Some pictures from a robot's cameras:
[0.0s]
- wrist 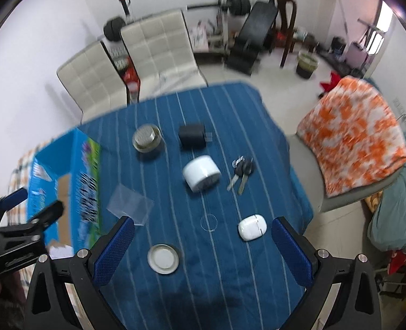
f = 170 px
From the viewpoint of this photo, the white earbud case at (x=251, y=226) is 29.3 centimeters away.
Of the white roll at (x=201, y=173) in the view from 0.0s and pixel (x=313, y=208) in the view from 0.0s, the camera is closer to the white roll at (x=201, y=173) in the view from 0.0s.
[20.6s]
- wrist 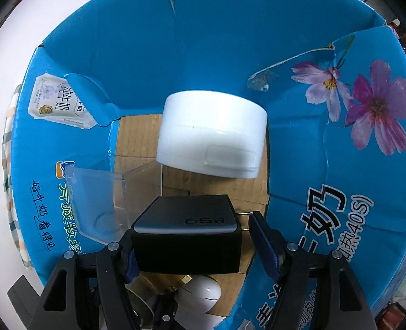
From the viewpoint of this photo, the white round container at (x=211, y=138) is 7.1 centimeters away.
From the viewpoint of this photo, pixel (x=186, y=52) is 8.6 centimeters away.
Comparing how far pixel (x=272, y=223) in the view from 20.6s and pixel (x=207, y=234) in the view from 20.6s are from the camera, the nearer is pixel (x=207, y=234) in the view from 20.6s.
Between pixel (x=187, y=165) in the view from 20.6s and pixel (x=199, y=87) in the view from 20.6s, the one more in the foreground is pixel (x=187, y=165) in the view from 20.6s.
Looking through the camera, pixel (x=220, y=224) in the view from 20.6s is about 7.0 centimeters away.
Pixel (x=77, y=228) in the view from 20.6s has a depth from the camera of 12.4 centimeters.
